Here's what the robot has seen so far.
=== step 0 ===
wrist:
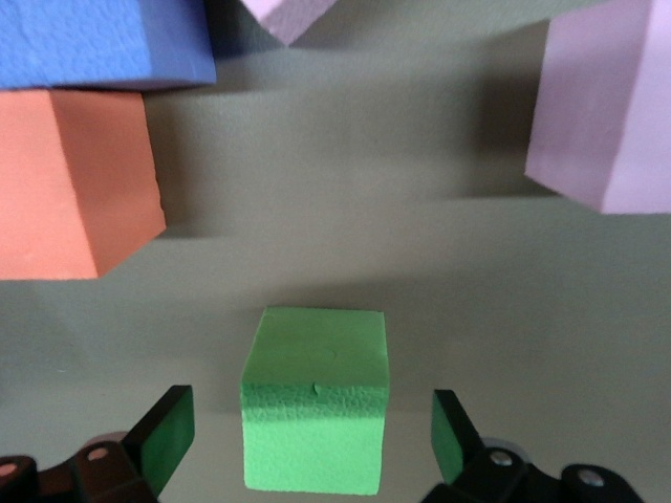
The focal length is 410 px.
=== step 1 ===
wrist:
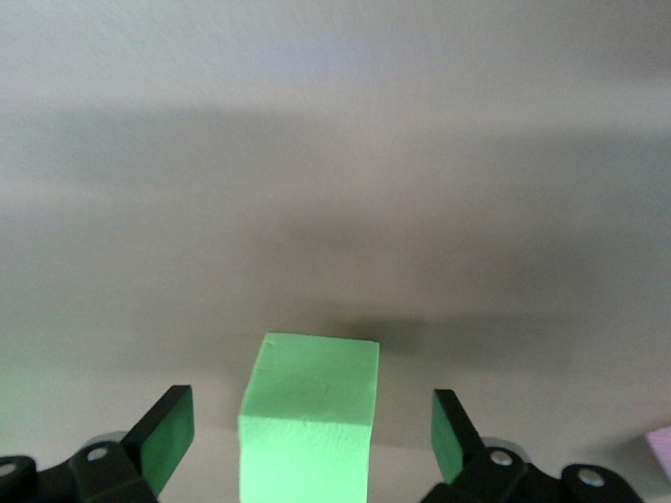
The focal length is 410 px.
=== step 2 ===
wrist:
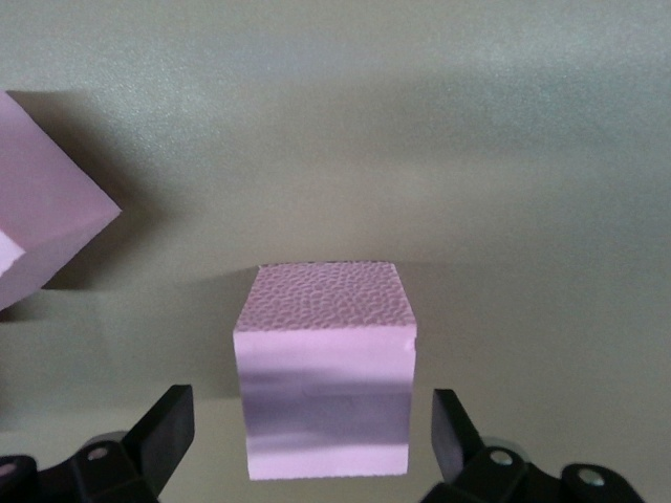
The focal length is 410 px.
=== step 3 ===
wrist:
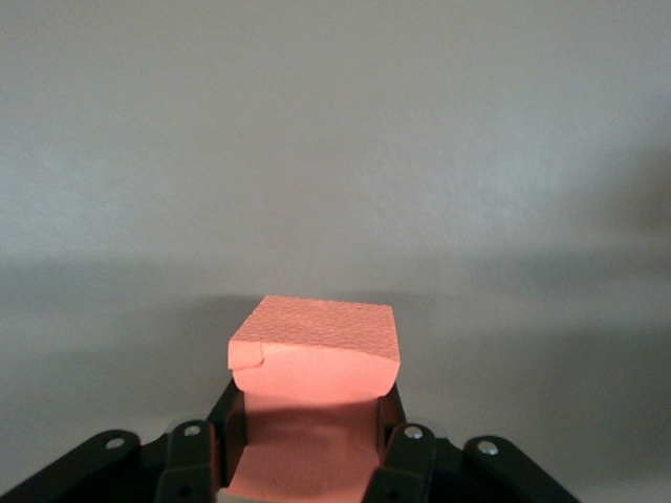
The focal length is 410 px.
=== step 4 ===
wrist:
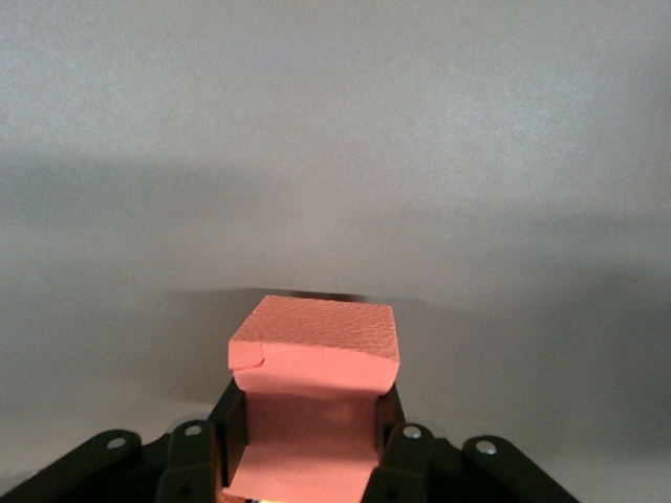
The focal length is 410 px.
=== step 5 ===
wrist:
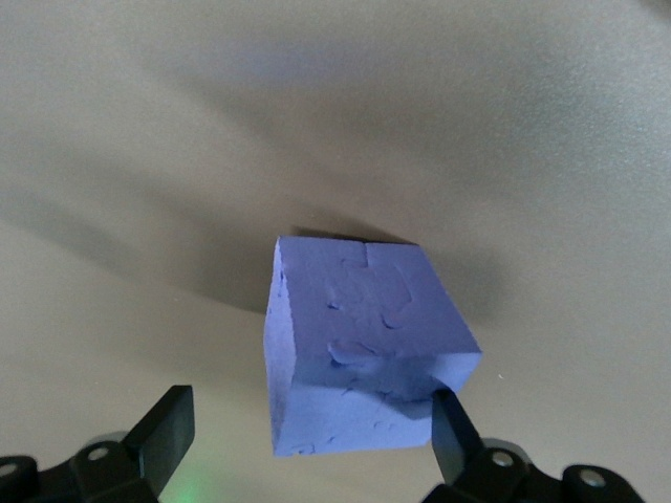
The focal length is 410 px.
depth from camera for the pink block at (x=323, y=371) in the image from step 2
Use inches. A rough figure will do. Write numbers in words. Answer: five inches
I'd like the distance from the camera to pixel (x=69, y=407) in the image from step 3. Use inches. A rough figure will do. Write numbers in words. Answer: ten inches
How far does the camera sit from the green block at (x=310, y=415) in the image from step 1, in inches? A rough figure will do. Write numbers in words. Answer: seven inches
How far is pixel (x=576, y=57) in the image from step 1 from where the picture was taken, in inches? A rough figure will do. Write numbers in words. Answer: six inches
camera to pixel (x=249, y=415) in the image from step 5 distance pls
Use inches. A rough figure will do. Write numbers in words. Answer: ten inches
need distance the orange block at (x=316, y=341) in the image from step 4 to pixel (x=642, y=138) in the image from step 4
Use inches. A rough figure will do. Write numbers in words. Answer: eight inches
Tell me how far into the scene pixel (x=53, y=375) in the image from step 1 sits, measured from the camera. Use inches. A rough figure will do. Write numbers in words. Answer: ten inches
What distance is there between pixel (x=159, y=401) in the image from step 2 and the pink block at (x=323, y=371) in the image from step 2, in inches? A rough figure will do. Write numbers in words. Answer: two inches
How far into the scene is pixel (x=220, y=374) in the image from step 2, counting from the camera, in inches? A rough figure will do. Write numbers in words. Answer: eight inches
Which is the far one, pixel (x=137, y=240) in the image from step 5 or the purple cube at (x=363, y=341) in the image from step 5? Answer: pixel (x=137, y=240) in the image from step 5
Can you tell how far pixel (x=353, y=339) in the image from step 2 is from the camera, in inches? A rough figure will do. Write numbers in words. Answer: five inches
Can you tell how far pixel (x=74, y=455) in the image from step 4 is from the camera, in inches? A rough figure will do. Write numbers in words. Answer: four inches
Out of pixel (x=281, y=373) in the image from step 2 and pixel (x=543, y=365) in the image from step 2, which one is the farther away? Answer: pixel (x=543, y=365) in the image from step 2
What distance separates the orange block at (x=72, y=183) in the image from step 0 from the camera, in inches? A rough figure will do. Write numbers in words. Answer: five inches
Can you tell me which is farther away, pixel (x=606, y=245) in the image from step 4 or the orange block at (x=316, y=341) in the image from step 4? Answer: pixel (x=606, y=245) in the image from step 4
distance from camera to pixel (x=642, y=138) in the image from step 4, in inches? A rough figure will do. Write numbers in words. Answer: eight inches
